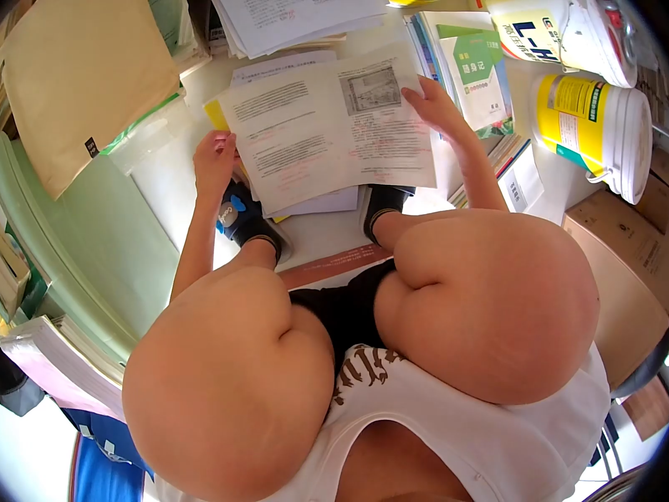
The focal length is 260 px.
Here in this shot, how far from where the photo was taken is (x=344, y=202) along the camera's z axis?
0.565 m

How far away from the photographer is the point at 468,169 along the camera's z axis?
340mm

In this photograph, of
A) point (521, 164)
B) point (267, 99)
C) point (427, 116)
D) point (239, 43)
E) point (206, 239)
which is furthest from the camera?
point (521, 164)

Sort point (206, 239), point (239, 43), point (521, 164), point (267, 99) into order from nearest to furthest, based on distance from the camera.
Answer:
1. point (239, 43)
2. point (206, 239)
3. point (267, 99)
4. point (521, 164)

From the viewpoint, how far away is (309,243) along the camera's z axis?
609 millimetres

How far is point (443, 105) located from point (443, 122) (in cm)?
2.8

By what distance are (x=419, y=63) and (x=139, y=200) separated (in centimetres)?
67.2

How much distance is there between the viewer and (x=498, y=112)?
0.448 meters

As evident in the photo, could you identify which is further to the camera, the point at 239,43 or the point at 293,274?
the point at 293,274

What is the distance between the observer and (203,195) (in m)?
0.373

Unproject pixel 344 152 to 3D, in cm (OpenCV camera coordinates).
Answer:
(2.2, -20.2, 50.1)

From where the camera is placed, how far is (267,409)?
0.133 metres

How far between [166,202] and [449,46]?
701mm

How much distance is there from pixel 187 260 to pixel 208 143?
0.675ft

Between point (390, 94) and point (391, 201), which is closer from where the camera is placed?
point (390, 94)

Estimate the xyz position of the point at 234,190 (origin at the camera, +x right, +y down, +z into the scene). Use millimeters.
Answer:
(-201, -122, 481)

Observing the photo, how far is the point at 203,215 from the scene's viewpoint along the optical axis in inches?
14.52

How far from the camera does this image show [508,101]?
43.7 centimetres

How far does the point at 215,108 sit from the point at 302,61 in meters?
0.187

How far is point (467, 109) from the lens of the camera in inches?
16.72

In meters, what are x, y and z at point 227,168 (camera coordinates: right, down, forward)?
(-0.179, -0.139, 0.389)

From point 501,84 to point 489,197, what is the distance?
355mm

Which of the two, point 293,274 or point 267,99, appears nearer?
point 267,99
